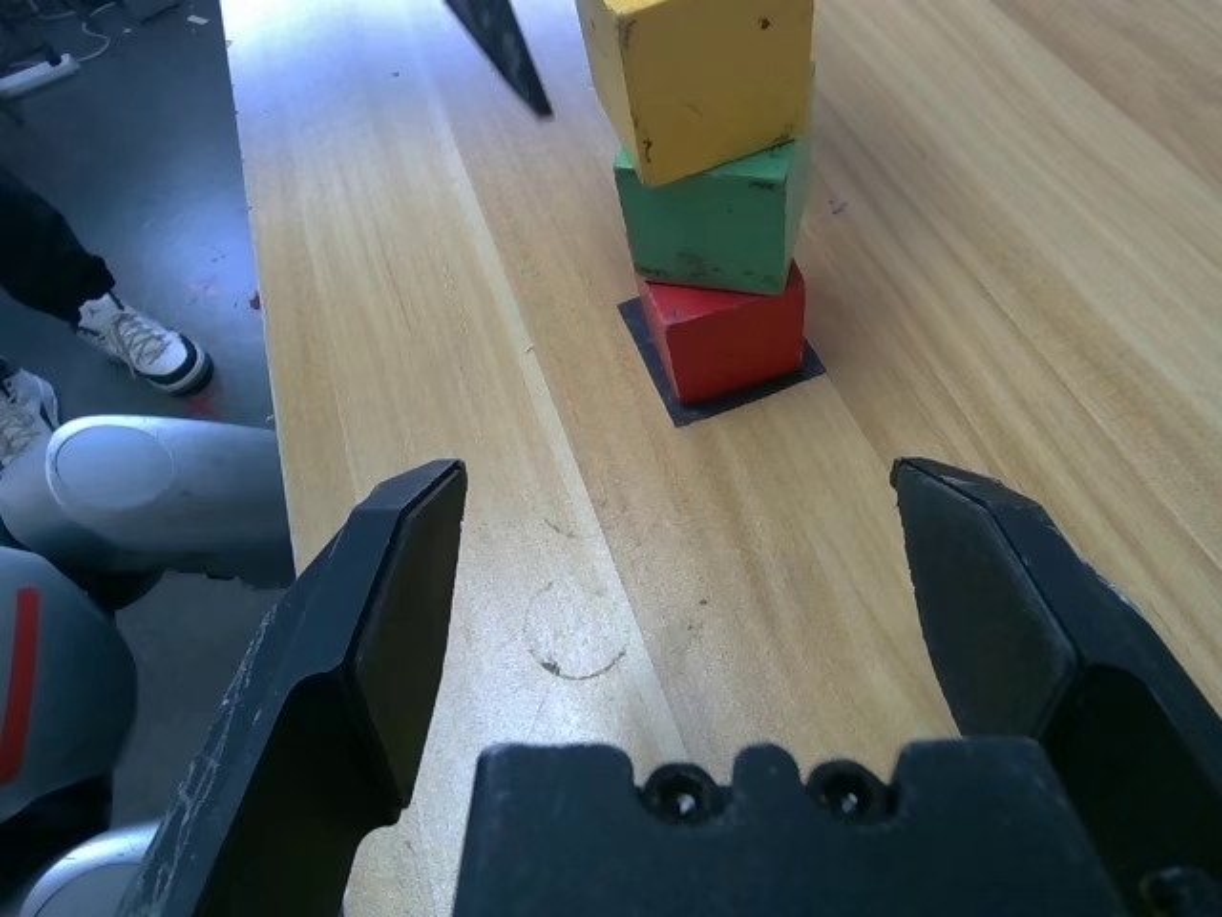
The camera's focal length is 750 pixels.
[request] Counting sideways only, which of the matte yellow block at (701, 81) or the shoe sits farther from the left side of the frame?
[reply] the matte yellow block
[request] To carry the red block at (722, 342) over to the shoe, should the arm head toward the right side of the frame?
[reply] no
